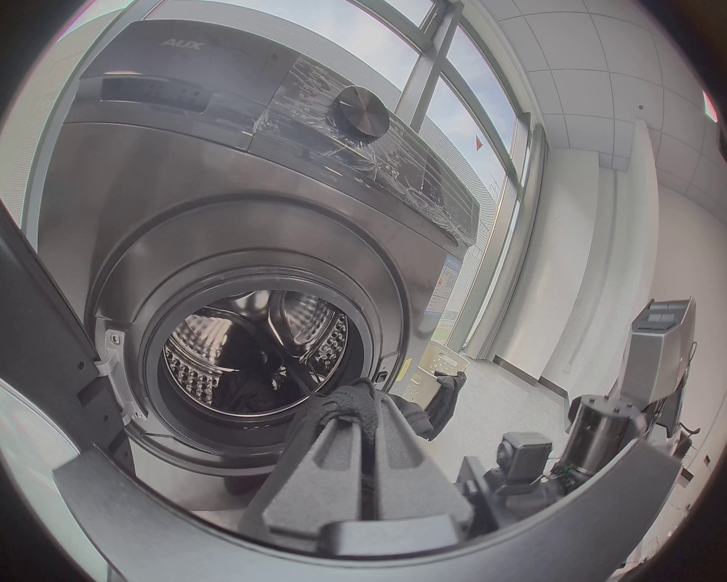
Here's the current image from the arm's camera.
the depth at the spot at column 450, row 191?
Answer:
That's 0.265 meters.
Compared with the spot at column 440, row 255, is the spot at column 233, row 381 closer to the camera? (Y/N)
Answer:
N.
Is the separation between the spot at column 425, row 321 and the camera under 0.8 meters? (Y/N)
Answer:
Y.
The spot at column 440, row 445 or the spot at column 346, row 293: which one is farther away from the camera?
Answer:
the spot at column 440, row 445
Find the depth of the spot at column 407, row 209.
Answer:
Maybe 0.232 meters.
